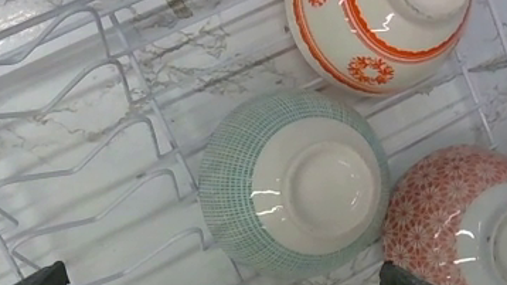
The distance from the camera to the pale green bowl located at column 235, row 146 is 289 mm.
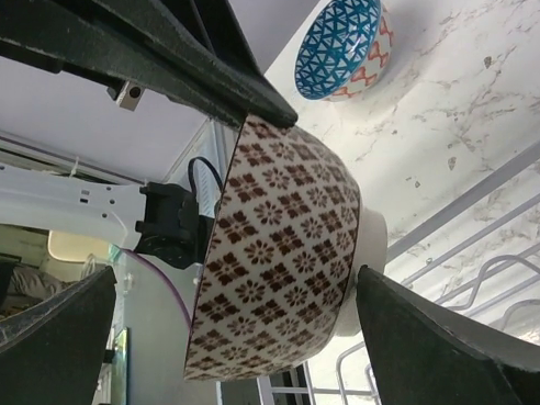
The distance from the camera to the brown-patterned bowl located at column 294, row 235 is 131 mm.
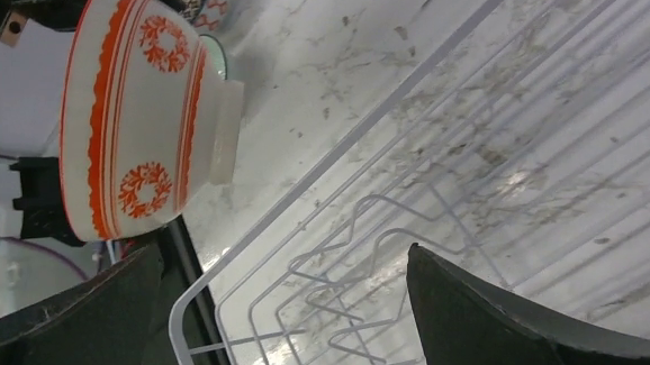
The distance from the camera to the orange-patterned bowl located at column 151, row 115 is 157 mm.
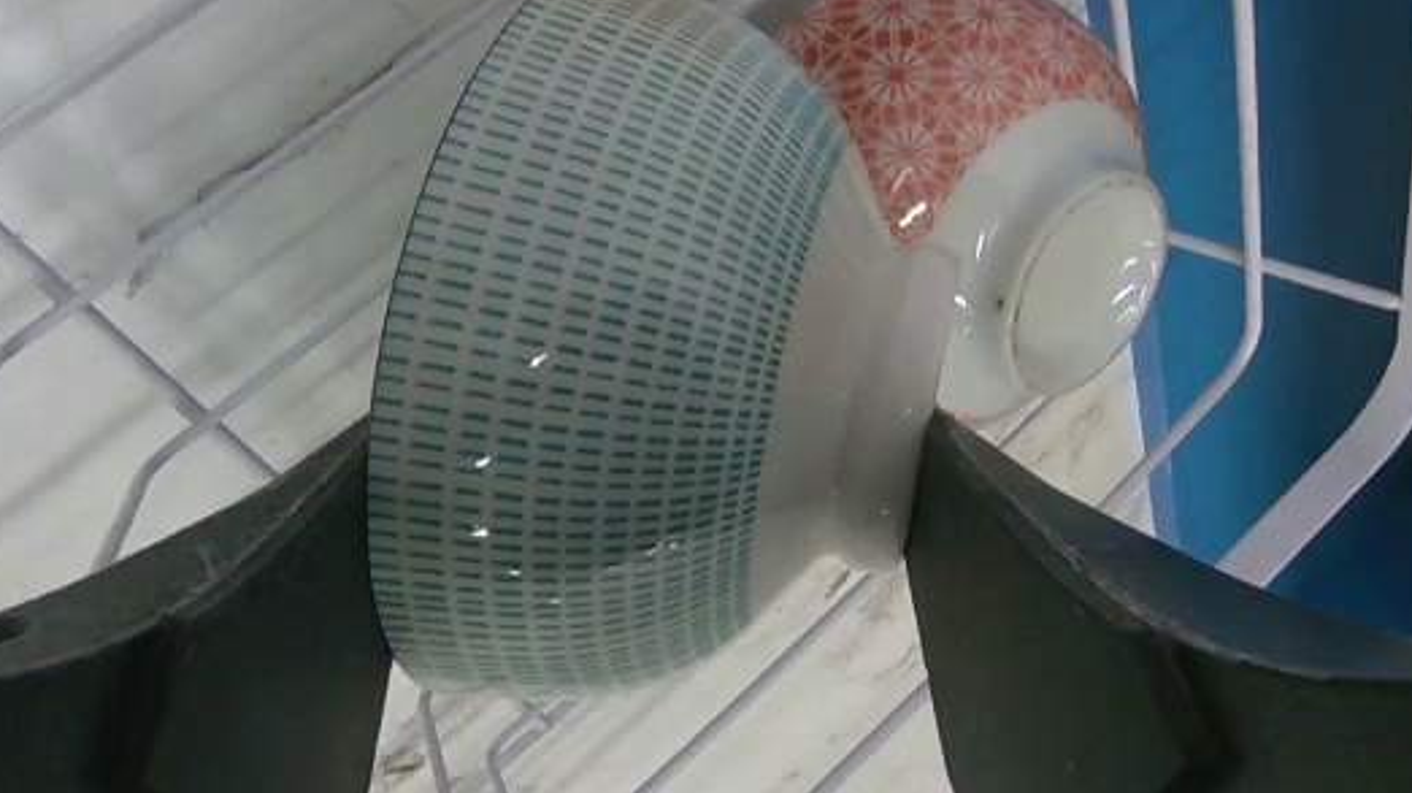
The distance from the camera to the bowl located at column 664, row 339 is 116 mm.
